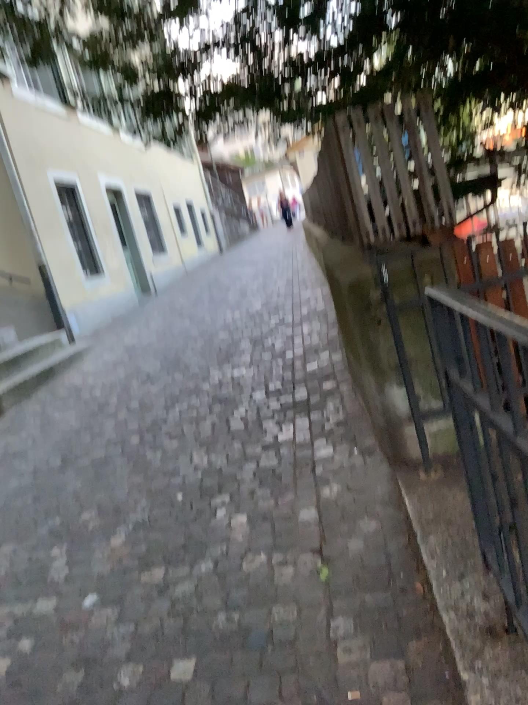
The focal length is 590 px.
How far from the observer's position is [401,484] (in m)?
2.53

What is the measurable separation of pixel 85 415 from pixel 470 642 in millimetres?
3247

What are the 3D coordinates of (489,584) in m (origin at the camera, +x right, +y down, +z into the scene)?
(0.59, 0.62, 1.53)

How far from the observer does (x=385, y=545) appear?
2.19 meters

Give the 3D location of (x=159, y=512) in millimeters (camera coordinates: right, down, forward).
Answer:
(-502, 813, 2854)

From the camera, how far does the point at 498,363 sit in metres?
1.12

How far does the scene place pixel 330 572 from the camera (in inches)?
81.5

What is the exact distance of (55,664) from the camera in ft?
6.65

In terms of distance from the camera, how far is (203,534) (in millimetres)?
2555

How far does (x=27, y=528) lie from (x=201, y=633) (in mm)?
1366

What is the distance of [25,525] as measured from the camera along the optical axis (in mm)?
2963

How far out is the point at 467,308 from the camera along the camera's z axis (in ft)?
3.75

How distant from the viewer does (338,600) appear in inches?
76.2

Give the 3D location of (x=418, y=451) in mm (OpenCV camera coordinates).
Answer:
(678, 465, 2559)

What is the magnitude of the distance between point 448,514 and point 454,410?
3.27 feet

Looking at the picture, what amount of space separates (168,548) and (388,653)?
108 cm
